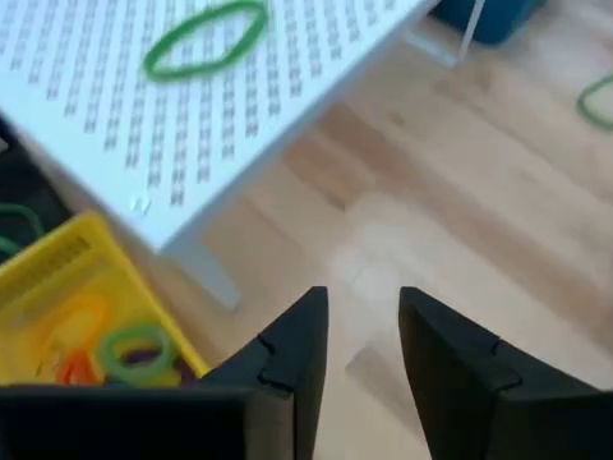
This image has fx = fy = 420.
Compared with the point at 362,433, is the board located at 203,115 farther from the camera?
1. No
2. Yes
1.

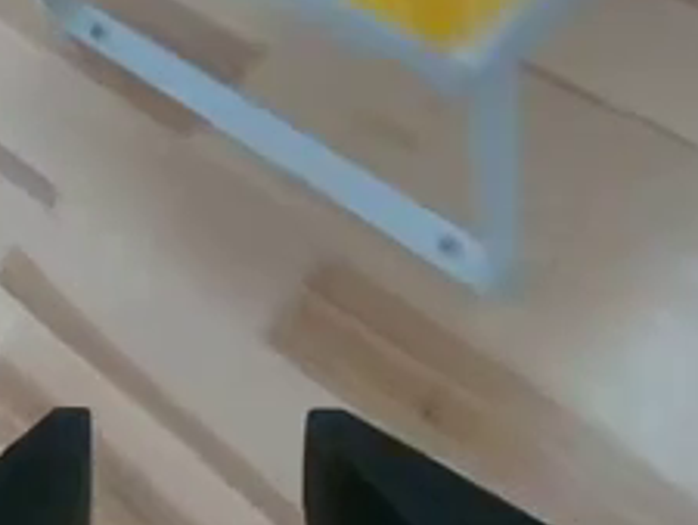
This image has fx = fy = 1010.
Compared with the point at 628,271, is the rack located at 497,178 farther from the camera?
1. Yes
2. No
2.

